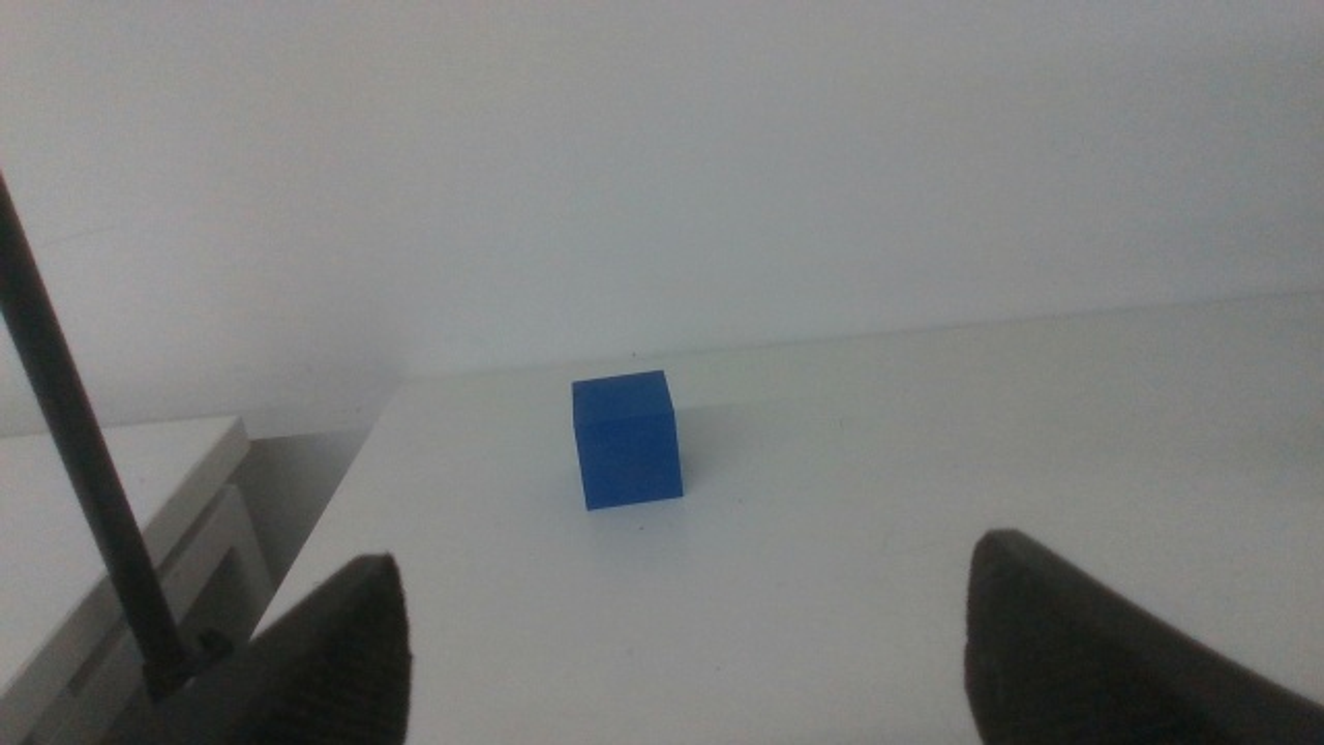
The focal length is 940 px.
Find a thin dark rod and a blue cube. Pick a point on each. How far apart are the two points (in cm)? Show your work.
Thin dark rod: at (29, 313), depth ~ 38.8 cm
Blue cube: at (623, 404), depth ~ 48.2 cm
Offset in the image plane ~ 24.4 cm
Depth offset = 48.2 - 38.8 = 9.4 cm
Distance = sqrt(offset in the image plane**2 + depth offset**2) = sqrt(24.4**2 + 9.4**2) = 26.1 cm
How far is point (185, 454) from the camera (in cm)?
59.8
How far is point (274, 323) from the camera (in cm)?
65.7
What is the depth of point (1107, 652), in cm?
8.6
